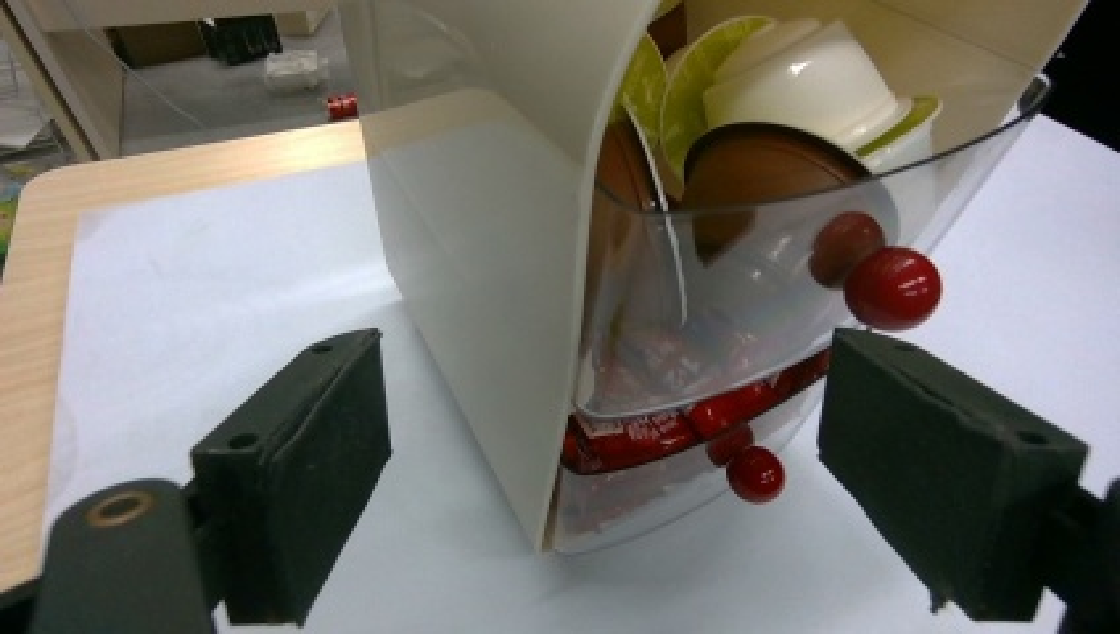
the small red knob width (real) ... 0.016 meters
